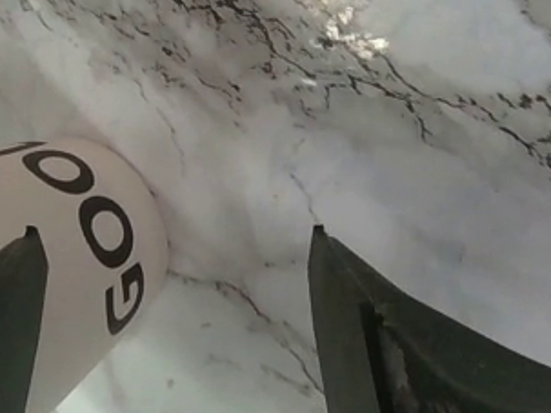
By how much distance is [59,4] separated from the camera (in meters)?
0.196

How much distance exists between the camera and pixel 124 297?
18.7 centimetres

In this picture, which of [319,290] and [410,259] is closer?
[319,290]

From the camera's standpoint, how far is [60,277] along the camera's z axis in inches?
6.36

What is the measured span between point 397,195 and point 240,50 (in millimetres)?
52

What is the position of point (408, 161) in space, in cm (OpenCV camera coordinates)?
(3.0, -1.1, 16.6)

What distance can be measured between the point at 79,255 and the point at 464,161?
91 mm

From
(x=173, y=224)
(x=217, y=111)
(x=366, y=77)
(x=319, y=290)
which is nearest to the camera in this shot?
(x=319, y=290)

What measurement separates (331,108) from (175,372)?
0.104 metres

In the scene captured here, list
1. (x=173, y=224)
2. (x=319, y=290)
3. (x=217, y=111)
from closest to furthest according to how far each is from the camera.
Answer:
1. (x=319, y=290)
2. (x=217, y=111)
3. (x=173, y=224)

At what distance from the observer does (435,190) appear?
16.6 cm

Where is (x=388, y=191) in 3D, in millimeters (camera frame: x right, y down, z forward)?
(26, -4, 171)

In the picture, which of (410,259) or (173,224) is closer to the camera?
(410,259)

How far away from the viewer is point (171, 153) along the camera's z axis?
0.197m

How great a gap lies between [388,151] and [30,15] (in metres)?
0.113

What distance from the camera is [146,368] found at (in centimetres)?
23.2

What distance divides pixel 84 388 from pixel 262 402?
0.074 metres

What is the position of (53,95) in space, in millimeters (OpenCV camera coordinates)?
(-67, -33, 210)

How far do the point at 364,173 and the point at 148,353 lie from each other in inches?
3.96

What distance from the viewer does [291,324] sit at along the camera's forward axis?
0.652 ft

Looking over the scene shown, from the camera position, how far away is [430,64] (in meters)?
0.156

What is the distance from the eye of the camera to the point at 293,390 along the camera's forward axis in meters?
0.207
